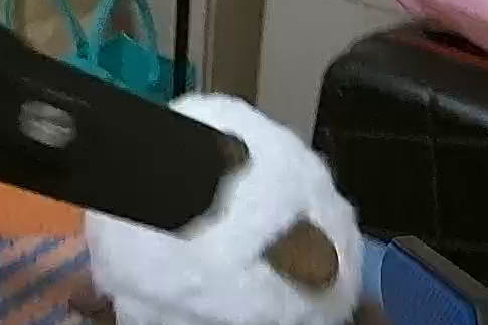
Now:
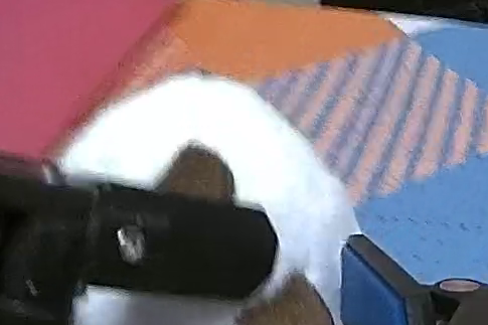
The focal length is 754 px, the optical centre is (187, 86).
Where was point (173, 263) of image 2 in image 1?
on the gripper
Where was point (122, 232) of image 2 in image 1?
on the gripper
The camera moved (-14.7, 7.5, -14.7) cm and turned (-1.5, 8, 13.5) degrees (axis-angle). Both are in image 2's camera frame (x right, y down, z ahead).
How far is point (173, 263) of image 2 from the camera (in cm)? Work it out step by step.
In image 1: it moves with the camera, so can't triangulate
Estimated depth ≈ 10.3 cm
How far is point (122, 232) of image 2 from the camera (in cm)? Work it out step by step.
In image 1: it moves with the camera, so can't triangulate
Estimated depth ≈ 9.7 cm
